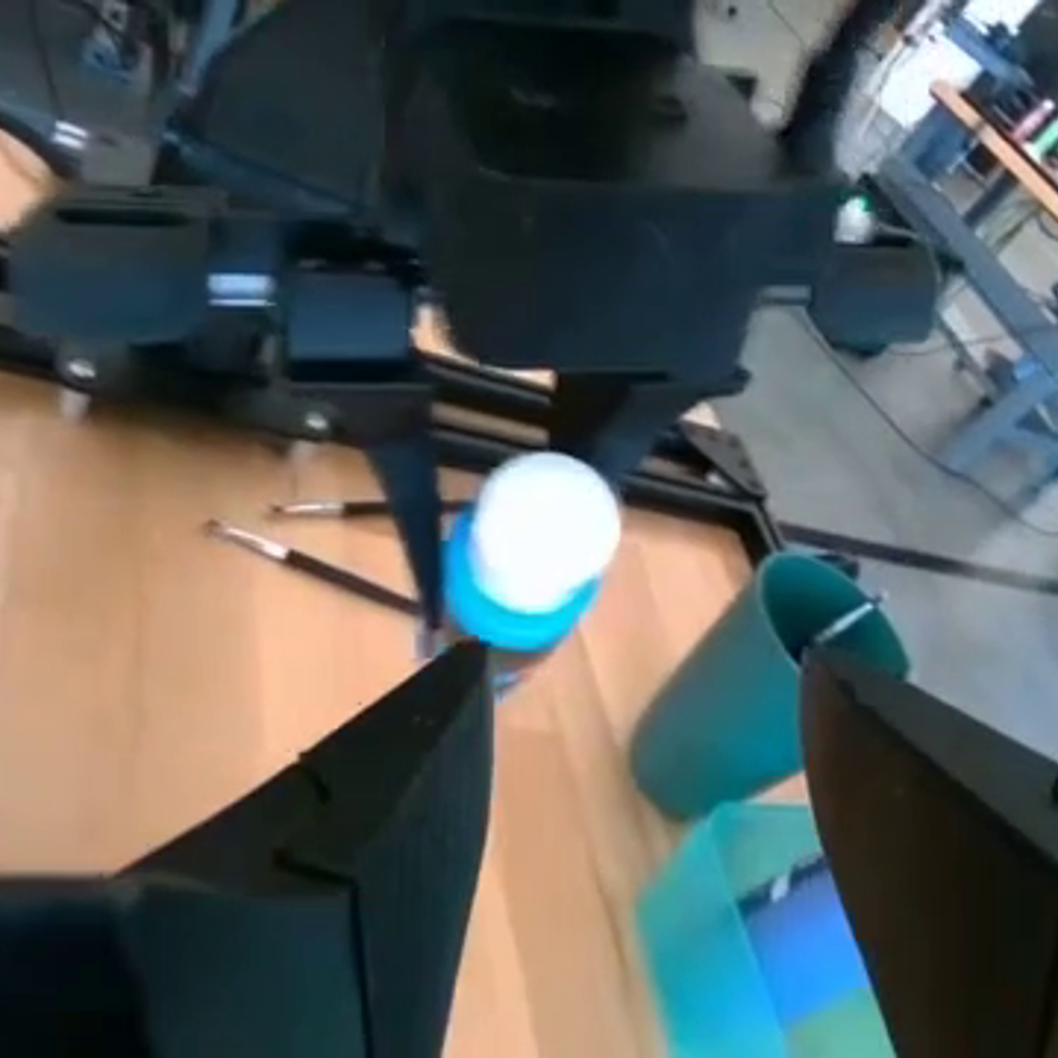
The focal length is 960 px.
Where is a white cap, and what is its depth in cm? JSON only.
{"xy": [545, 542], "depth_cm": 17.8}
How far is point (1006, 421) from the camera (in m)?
3.245
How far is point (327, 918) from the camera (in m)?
0.053
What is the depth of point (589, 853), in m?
0.418
